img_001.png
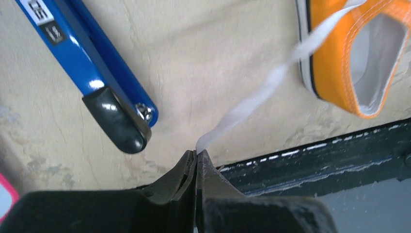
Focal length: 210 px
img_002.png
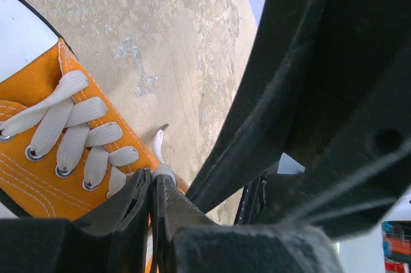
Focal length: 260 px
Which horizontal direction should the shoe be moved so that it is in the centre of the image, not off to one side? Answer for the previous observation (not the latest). left
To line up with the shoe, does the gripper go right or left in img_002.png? left
